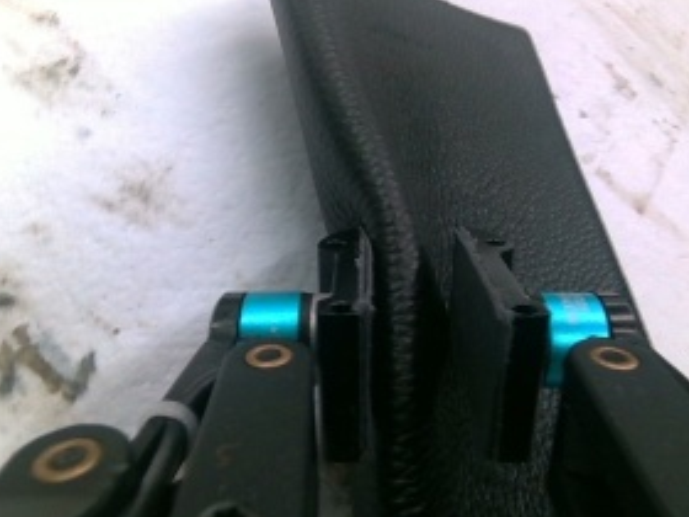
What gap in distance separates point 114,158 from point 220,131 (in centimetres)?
2.7

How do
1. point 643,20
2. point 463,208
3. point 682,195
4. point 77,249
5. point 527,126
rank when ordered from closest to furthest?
1. point 77,249
2. point 463,208
3. point 527,126
4. point 682,195
5. point 643,20

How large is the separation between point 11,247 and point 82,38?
0.060 m

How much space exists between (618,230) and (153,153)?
150 mm

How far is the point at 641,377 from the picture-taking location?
0.067m

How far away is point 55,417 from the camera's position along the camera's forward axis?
92mm

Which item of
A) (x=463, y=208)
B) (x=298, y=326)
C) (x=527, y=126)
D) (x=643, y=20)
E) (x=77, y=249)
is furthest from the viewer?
(x=643, y=20)

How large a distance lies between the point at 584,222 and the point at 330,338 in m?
0.112

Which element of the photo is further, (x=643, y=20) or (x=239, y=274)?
(x=643, y=20)

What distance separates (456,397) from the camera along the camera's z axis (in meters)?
0.095

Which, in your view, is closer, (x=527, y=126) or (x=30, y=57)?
(x=30, y=57)

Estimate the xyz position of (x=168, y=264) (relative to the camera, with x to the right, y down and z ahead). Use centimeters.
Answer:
(-3.7, 0.1, 11.3)

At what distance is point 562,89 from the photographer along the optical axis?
0.697 ft

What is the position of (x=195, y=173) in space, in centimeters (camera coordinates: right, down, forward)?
(-3.5, -2.0, 12.6)

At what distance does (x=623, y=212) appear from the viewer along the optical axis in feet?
0.609

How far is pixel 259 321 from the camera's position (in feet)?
0.271

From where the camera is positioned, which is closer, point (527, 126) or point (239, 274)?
point (239, 274)

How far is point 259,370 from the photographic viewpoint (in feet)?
0.228

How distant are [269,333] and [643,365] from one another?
0.053m

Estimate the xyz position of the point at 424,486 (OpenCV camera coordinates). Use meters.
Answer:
(0.013, 0.037, 0.085)

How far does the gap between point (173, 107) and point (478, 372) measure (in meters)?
0.097

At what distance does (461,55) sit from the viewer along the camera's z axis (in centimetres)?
17.4

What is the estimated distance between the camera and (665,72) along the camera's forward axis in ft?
0.860
